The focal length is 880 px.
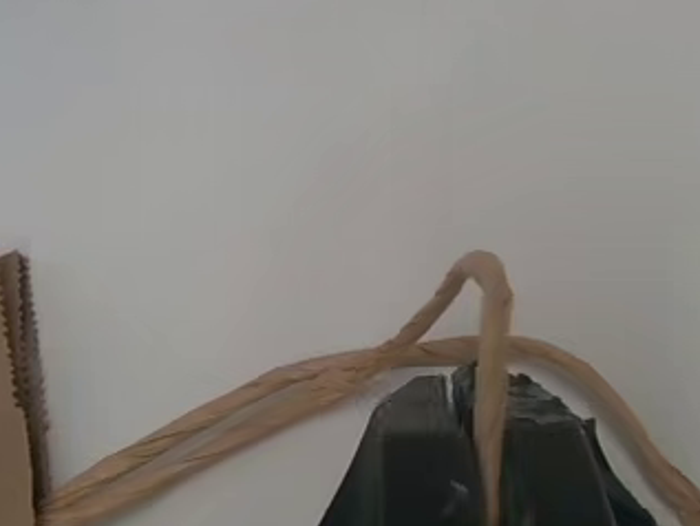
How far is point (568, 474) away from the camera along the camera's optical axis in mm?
69

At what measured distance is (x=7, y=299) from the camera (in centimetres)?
15.4

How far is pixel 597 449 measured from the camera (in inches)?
3.11

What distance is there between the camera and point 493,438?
0.239 ft

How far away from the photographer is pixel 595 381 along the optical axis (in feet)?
0.380

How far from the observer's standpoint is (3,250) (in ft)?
0.571

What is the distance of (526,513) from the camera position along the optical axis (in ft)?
0.213

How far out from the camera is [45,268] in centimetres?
16.7

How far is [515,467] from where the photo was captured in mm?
70

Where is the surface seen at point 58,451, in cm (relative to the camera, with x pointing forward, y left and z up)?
(13.7, 4.5, -3.0)

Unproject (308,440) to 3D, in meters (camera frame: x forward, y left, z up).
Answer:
(0.124, 0.006, -0.025)
